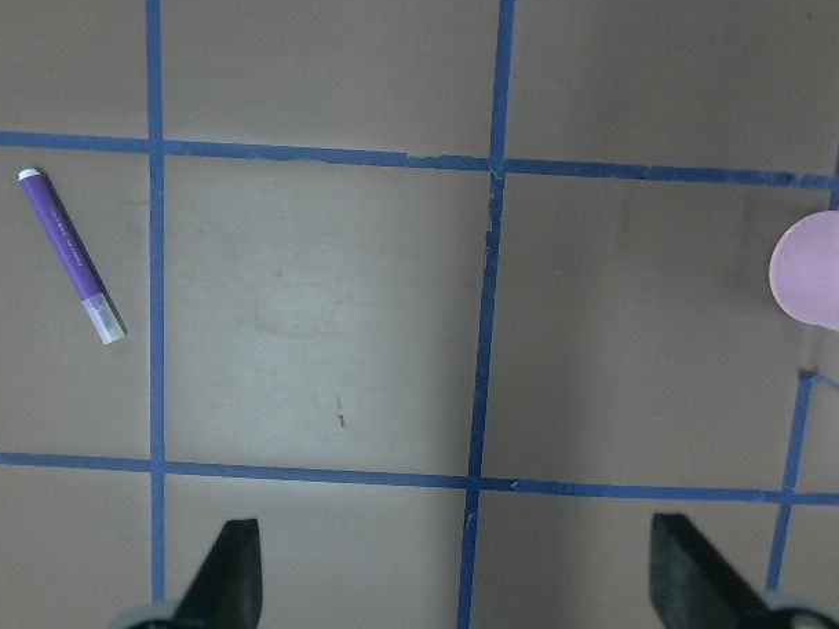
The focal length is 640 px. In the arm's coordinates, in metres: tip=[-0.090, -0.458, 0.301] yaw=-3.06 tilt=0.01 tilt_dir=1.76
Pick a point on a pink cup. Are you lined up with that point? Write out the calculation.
Pink cup: pixel (803, 271)
Going straight down, the gripper lands at: (421, 326)
Gap right in the image: about 0.253 m
Gap up in the image: about 0.039 m
Image right, in the arm's axes = (cos(yaw), sin(yaw)) = (cos(-3.06), sin(-3.06)) = (-0.997, -0.082)
Image up, in the arm's axes = (-sin(yaw), cos(yaw)) = (0.082, -0.997)
Move = gap right * image right + gap up * image up = 0.253 * (-0.997, -0.082) + 0.039 * (0.082, -0.997) = (-0.249, -0.060) m
Goal = tip + move = (-0.090, -0.458) + (-0.249, -0.060) = (-0.339, -0.518) m
Distance to move = sqrt((-0.249)^2 + (-0.060)^2) = 0.256 m
Lined up (within 0.02 m)? 0.256 >= 0.02, so no
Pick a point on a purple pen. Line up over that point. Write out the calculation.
Purple pen: pixel (62, 237)
Going straight down, the gripper lands at: (421, 326)
Gap right in the image: about -0.253 m
Gap up in the image: about 0.071 m
Image right, in the arm's axes = (cos(yaw), sin(yaw)) = (cos(-3.06), sin(-3.06)) = (-0.997, -0.082)
Image up, in the arm's axes = (-sin(yaw), cos(yaw)) = (0.082, -0.997)
Move = gap right * image right + gap up * image up = -0.253 * (-0.997, -0.082) + 0.071 * (0.082, -0.997) = (0.258, -0.050) m
Goal = tip + move = (-0.090, -0.458) + (0.258, -0.050) = (0.168, -0.508) m
Distance to move = sqrt(0.258^2 + (-0.050)^2) = 0.263 m
Lined up already (within 0.02 m)? 0.263 >= 0.02, so no
